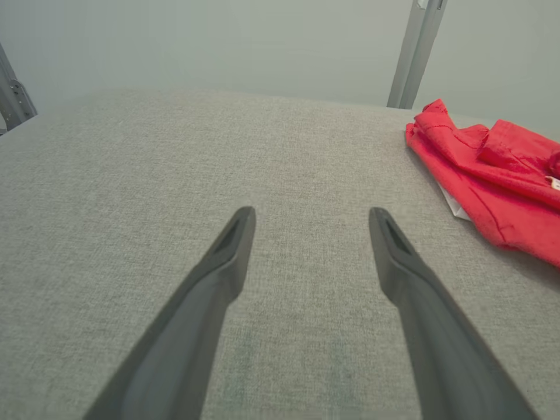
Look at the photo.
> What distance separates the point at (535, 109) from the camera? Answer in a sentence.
The point at (535, 109) appears at a camera distance of 58 centimeters.
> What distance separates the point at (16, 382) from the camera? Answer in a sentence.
The point at (16, 382) appears at a camera distance of 13 centimeters.
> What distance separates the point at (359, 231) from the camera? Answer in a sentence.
The point at (359, 231) appears at a camera distance of 20 centimeters.
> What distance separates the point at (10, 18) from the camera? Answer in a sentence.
The point at (10, 18) appears at a camera distance of 59 centimeters.
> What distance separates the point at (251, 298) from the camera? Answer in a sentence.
The point at (251, 298) appears at a camera distance of 16 centimeters.
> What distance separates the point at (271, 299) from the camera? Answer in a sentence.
The point at (271, 299) appears at a camera distance of 16 centimeters.
